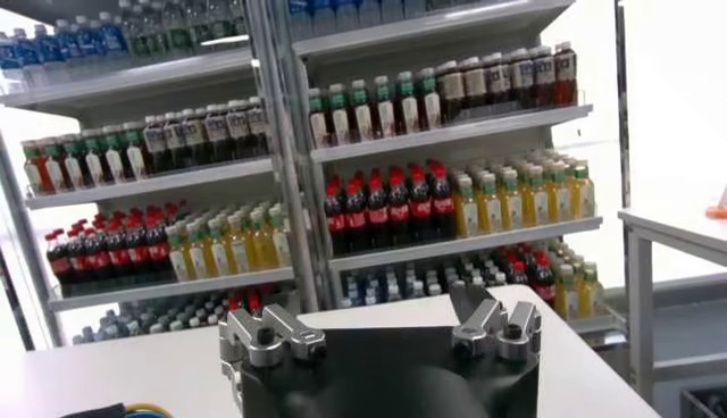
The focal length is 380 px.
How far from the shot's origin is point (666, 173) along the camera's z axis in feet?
5.420

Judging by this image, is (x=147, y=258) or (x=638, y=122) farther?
(x=638, y=122)

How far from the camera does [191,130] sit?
4.039 feet

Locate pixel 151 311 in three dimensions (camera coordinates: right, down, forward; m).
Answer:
(-0.853, 0.388, 1.476)

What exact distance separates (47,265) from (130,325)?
1132 millimetres

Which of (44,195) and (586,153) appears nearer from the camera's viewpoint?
(44,195)

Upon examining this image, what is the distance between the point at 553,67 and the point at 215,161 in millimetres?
1129

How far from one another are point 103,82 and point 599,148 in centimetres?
188.5

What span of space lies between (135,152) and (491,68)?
46.69 inches

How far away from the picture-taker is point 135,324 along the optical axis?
4.356 ft

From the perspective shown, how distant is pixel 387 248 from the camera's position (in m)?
1.239

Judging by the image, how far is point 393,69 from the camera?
4.790ft

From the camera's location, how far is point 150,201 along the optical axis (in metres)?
1.571

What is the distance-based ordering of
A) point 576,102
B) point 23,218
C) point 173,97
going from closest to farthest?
point 576,102
point 173,97
point 23,218

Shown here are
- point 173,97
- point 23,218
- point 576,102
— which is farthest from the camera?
point 23,218

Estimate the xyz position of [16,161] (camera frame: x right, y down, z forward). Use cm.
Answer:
(-180.7, -26.5, 192.3)

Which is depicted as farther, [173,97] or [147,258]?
[173,97]

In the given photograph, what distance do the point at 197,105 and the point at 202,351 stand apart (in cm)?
118.9

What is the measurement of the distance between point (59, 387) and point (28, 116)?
1.902 metres

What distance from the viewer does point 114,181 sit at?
4.198 feet

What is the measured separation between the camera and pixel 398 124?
1232mm

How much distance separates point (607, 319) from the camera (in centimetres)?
118.9

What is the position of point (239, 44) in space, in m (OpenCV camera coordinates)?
(-0.421, -0.550, 1.224)
